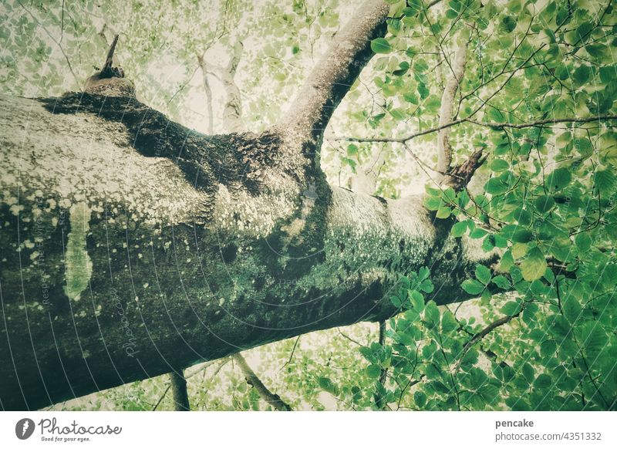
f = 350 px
Before I pick it up, is the knot on trunk at pixel (110, 79) wider than 2 inches? Reply YES or NO.
YES
From the image, estimate how long the lichen patch on bark at pixel (78, 252) really is. In inches, please. Just the number.
6.1
depth check: the lichen patch on bark at pixel (78, 252) vs the knot on trunk at pixel (110, 79), which is farther
knot on trunk
What's the length of the vector from the knot on trunk at pixel (110, 79) to the lichen patch on bark at pixel (78, 252), in inches? Just the number.
18.8
